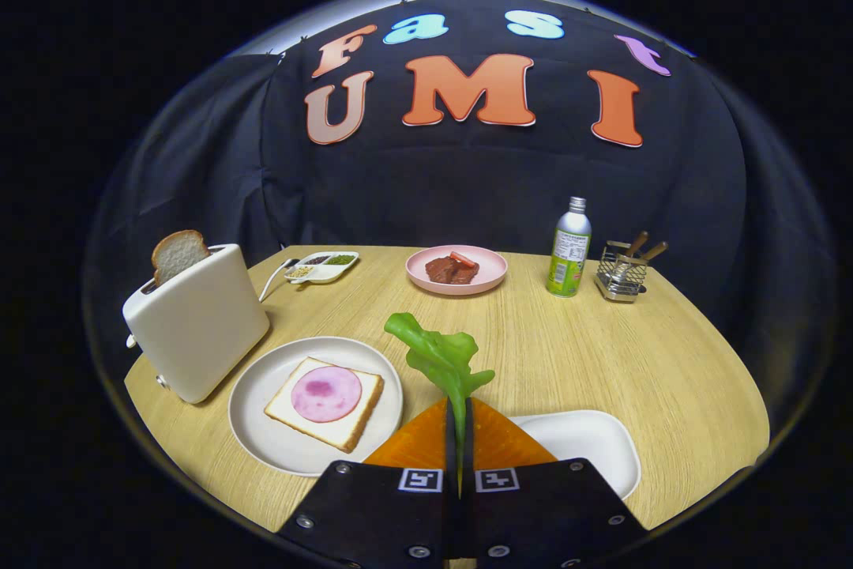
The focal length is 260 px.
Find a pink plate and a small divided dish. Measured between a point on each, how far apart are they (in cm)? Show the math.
Pink plate: at (476, 287), depth: about 45.7 cm
Small divided dish: at (318, 273), depth: about 51.1 cm
Difference across the image: about 34.5 cm
Depth difference = 51.1 - 45.7 = 5.4 cm
Distance = sqrt(difference across the image^2 + depth difference^2) = sqrt(34.5^2 + 5.4^2) = 34.9 cm
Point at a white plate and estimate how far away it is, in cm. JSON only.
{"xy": [291, 451], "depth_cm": 15.8}
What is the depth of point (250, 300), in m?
0.279
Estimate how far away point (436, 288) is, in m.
0.462
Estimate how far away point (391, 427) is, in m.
0.203
